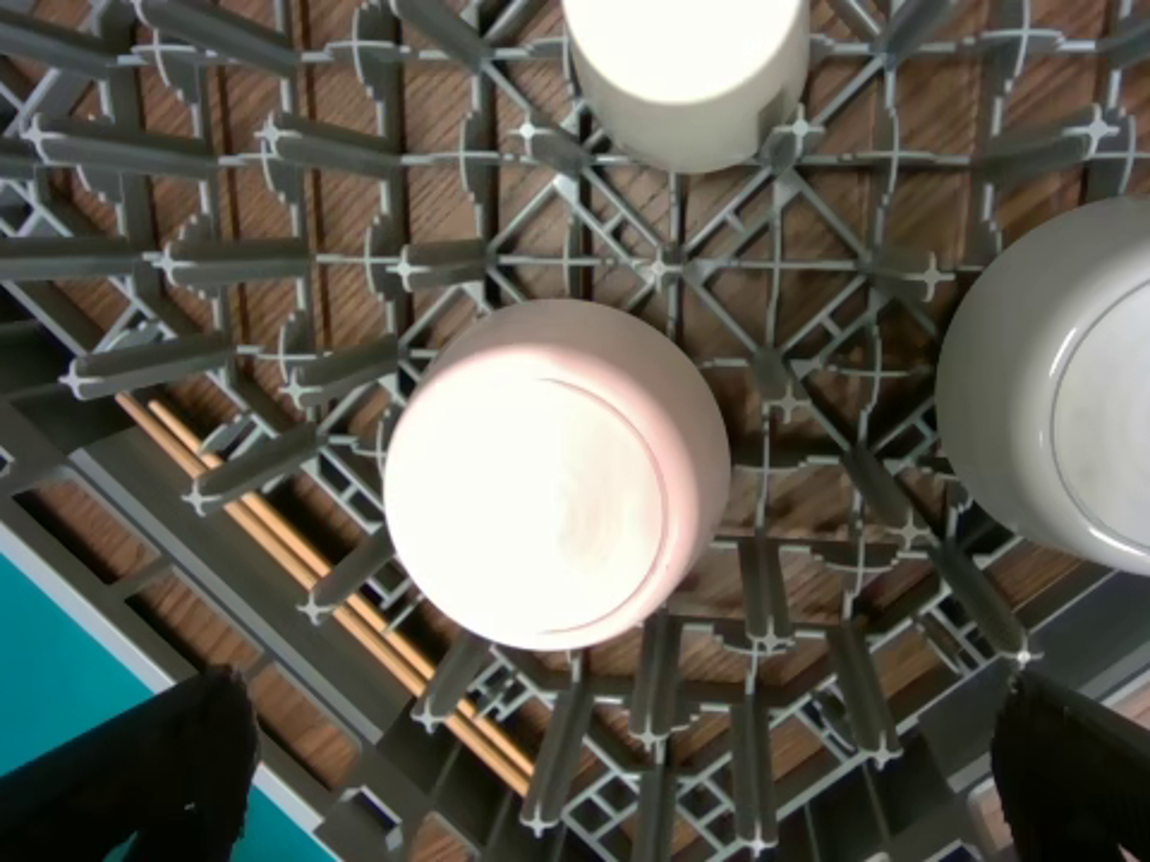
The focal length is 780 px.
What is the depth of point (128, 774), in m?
0.07
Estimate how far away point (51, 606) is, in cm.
37.4
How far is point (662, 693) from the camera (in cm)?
28.6
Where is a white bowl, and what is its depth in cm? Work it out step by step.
Location: (557, 475)
Endpoints: (450, 613), (660, 334)
Size in pixels = sqrt((660 - 450)**2 + (613 - 334)**2) = 349 px
True size ~ 11.3 cm
Depth = focal length * true size / size in pixels = 780 * 11.3 / 349 = 25.3 cm
